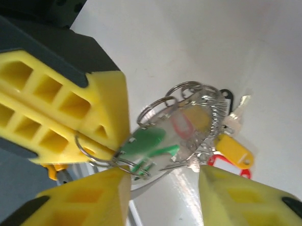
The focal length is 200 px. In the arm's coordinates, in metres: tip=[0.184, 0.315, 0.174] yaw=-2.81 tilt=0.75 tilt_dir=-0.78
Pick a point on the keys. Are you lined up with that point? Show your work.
Keys: at (232, 148)
Where the gripper would land if lowered vertically: (174, 171)
Offset right in the image ~ 0.019 m
Offset up in the image ~ 0.008 m
Image right, in the arm's axes = (cos(yaw), sin(yaw)) = (cos(-2.81), sin(-2.81)) = (-0.946, -0.326)
Image up, in the arm's axes = (-sin(yaw), cos(yaw)) = (0.326, -0.946)
Move = offset right * image right + offset up * image up = 0.019 * (-0.946, -0.326) + 0.008 * (0.326, -0.946) = (-0.015, -0.014) m
Goal = tip + move = (0.184, 0.315) + (-0.015, -0.014) = (0.169, 0.301) m
Length of the move = sqrt((-0.015)**2 + (-0.014)**2) = 0.021 m
Lined up (within 0.02 m)? 0.021 >= 0.02, so no
